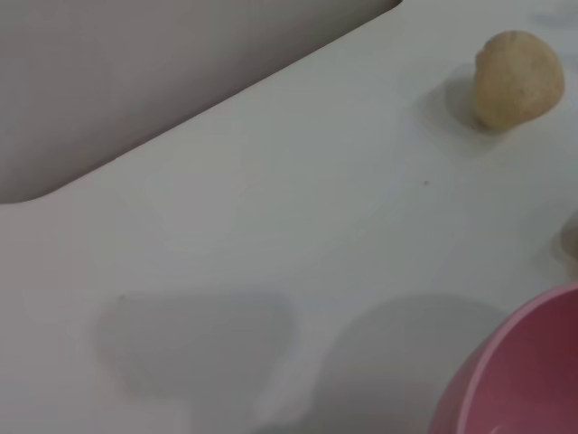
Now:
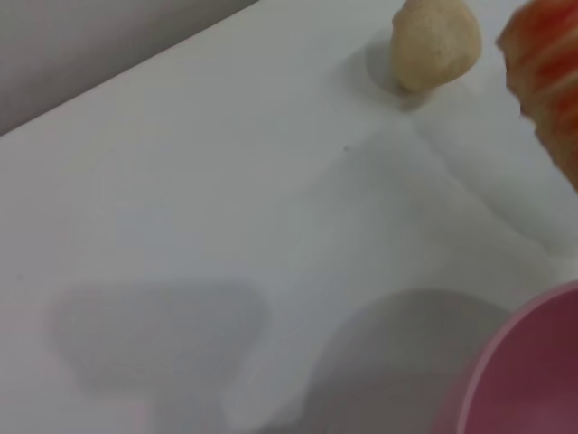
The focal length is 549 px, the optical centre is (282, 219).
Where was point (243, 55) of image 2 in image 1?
[326, 91]
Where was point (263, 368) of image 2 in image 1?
[348, 394]
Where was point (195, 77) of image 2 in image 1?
[281, 112]
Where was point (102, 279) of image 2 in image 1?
[198, 302]
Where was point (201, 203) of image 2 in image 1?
[288, 233]
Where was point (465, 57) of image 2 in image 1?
[549, 96]
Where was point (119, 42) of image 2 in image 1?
[212, 79]
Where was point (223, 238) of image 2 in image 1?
[309, 266]
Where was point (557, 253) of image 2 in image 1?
out of view
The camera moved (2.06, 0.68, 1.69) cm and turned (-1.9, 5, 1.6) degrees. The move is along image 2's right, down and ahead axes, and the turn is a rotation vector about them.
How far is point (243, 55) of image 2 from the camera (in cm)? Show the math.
Same point in image 1: (326, 91)
Lens distortion: small
Without the rotation = (326, 91) rotated by (1.9, -5, -1.6) degrees = (274, 72)
Disparity in x = 274 − 243 = 31 px
Pixels from centre = 274 − 282 = -8 px
Depth = (focal length × move right − pixels from centre × move ahead) / disparity = (549 × 2.06 − (-8) × 1.69) / 31 = (1130.94 − (-13.52)) / 31 = 1144.46 / 31 = 36.9 cm
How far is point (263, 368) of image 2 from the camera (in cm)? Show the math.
Same point in image 1: (348, 394)
Lens distortion: small
Without the rotation = (348, 394) rotated by (1.9, -5, -1.6) degrees = (304, 372)
Disparity in x = 304 − 263 = 41 px
Pixels from centre = 304 − 282 = 22 px
Depth = (focal length × move right − pixels from centre × move ahead) / disparity = (549 × 2.06 − 22 × 1.69) / 41 = (1130.94 − 37.18) / 41 = 1093.76 / 41 = 26.7 cm
